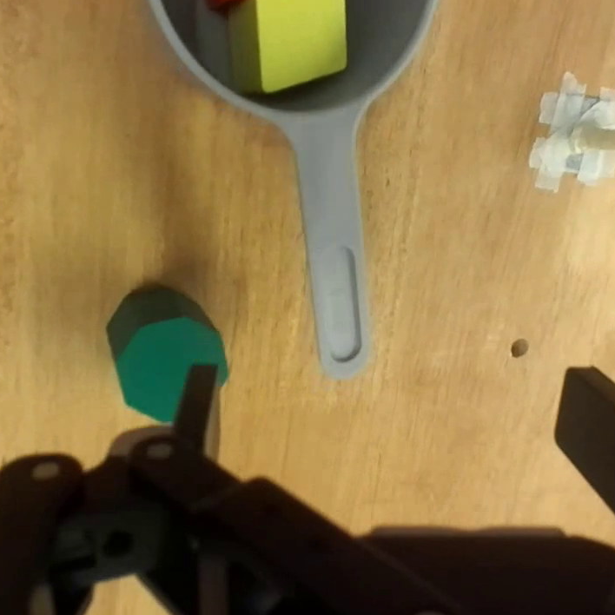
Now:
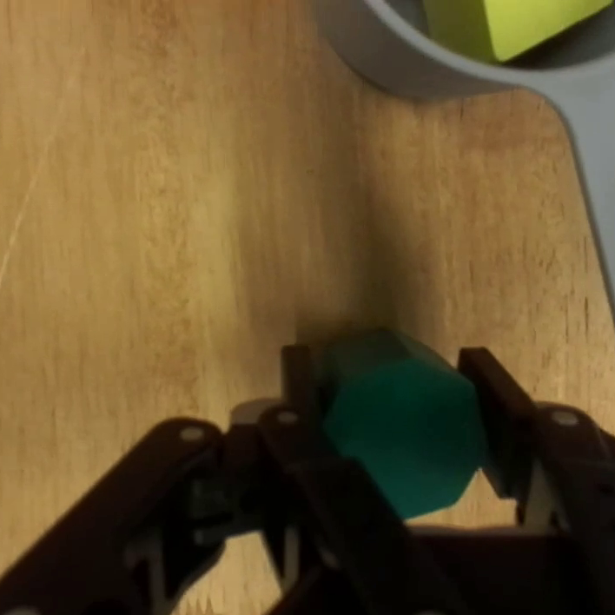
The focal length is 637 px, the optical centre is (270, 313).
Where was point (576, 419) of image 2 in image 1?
on the gripper
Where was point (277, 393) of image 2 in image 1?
[79, 304]
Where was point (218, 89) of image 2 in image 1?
[59, 52]
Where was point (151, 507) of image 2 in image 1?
on the gripper
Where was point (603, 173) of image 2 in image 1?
[311, 186]
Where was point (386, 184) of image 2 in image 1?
[186, 155]
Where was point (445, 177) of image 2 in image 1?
[231, 159]
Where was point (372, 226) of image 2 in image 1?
[171, 186]
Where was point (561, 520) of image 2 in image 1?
on the gripper
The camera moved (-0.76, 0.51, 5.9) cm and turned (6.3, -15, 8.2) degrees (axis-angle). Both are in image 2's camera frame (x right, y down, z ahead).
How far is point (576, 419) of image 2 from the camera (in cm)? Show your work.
Same point in image 1: it moves with the camera, so can't triangulate
Depth by eye ~ 12.5 cm
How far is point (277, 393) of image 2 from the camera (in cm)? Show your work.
Same point in image 1: (79, 304)
Lens distortion: small
Without the rotation = (79, 304) rotated by (-6.3, 15, -8.2) degrees = (256, 388)
Parallax in x = 256 - 277 = -21 px
Pixels from centre = 256 - 270 = -14 px
Depth = (focal length * move right - pixels from centre * move ahead) / parallax = (637 * (-0.76) - (-14) * 5.9) / (-21) = (-484.12 - (-82.6)) / (-21) = -401.52 / (-21) = 19.1 cm
